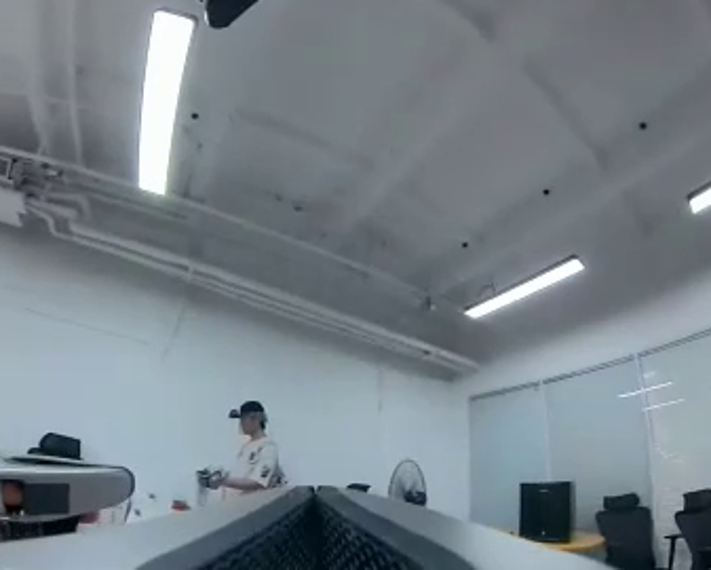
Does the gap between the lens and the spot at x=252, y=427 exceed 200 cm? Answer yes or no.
Yes
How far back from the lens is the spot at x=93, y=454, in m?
Depth: 1.943 m.
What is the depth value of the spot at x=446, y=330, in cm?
487.9 cm.
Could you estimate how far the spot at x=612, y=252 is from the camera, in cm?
Looks like 338.7 cm.
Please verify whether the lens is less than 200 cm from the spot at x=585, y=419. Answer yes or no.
No
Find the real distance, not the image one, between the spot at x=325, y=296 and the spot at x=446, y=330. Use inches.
Straight line: 81.4 in.
